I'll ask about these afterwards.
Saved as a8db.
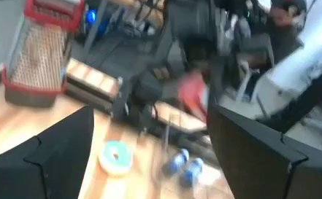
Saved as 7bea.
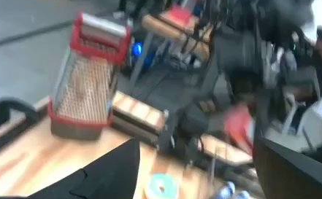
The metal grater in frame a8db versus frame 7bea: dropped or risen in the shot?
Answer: Risen.
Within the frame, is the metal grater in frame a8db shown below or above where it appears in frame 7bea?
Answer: Above.
